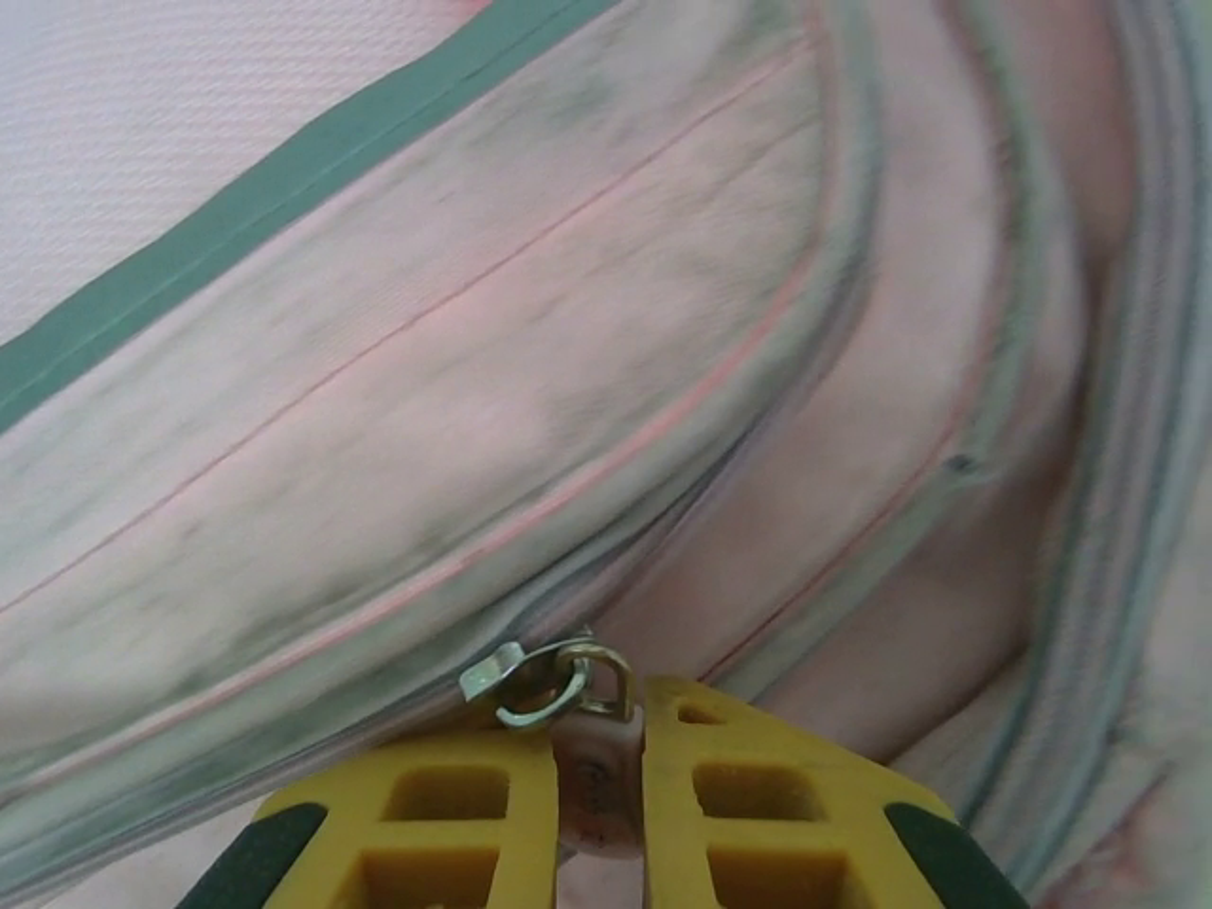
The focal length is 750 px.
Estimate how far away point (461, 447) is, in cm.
9.5
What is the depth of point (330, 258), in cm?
11.0
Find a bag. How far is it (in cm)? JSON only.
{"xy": [495, 292], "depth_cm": 10.3}
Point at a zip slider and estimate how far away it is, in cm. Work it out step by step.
Pixel: (540, 686)
Endpoints: (460, 685), (630, 675)
Size in pixels = √((630 − 460)² + (685 − 675)²) = 170 px
Physical size ≈ 1.8 cm
Depth = focal length × physical size ÷ size in pixels = 750 × 1.8 ÷ 170 = 7.9 cm
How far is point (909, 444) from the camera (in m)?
0.112
